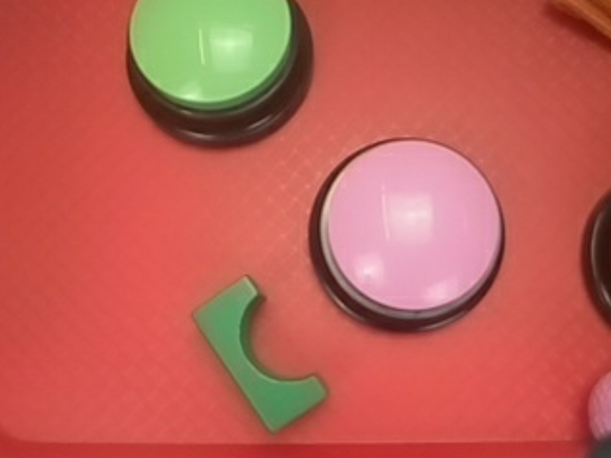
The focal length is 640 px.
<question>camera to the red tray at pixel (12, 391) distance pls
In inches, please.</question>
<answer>about 11.2 in</answer>
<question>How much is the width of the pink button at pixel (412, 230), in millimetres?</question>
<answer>about 75 mm</answer>
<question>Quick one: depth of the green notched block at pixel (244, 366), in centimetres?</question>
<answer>about 26.8 cm</answer>
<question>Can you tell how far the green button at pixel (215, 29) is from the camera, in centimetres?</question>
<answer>about 26.5 cm</answer>
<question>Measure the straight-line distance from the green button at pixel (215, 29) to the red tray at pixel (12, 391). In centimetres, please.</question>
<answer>about 18.4 cm</answer>
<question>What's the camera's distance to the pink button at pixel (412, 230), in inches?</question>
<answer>about 10.2 in</answer>
